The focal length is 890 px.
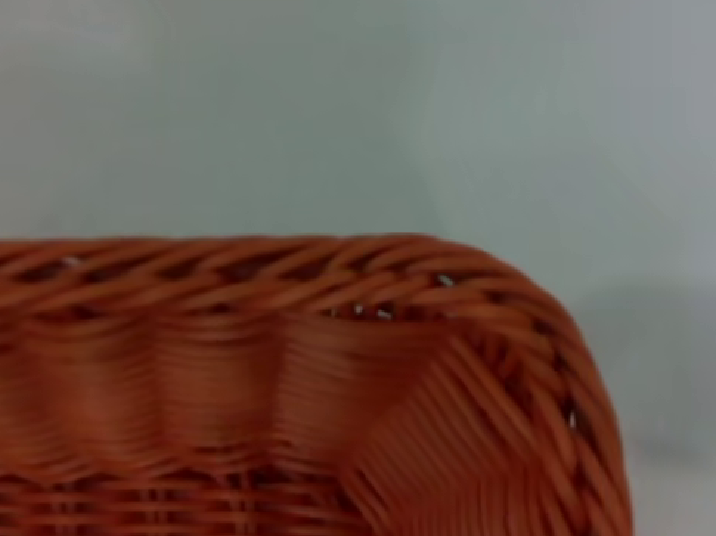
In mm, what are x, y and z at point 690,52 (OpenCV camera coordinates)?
(117, -76, 327)

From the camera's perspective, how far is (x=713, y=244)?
0.307m

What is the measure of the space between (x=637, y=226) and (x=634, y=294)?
0.024 meters

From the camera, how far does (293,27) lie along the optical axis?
0.312m

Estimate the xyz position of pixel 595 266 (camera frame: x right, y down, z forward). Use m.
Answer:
(0.078, 0.000, 0.299)

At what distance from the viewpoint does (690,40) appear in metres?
0.329

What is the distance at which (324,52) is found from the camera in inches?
12.23

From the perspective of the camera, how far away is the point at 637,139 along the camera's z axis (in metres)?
0.315

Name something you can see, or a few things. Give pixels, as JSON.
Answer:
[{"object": "table", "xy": [285, 80]}, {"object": "orange basket", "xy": [285, 266]}]

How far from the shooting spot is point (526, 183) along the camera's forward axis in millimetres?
305

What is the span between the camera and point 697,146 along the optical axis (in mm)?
316

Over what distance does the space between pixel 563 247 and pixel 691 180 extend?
0.171 feet

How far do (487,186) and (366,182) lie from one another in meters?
0.041

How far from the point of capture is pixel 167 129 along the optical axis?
0.978 ft

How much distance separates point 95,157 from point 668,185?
192mm
